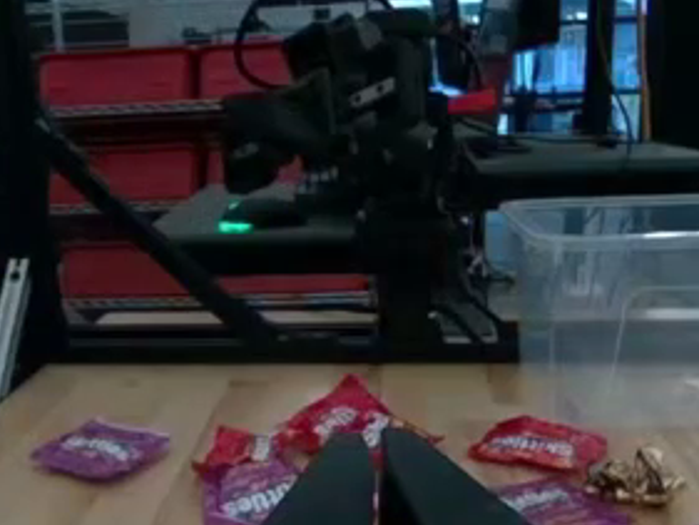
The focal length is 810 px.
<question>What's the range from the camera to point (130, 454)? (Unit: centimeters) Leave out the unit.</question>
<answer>55.9</answer>
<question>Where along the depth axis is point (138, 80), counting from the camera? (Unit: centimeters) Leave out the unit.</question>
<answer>279.5</answer>
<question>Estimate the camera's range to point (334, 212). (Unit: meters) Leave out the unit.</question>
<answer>1.171</answer>
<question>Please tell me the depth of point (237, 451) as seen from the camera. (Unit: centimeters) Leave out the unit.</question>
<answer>56.2</answer>
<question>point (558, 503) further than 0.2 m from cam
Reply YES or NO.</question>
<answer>YES</answer>
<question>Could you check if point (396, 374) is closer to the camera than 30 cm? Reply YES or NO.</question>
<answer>NO</answer>
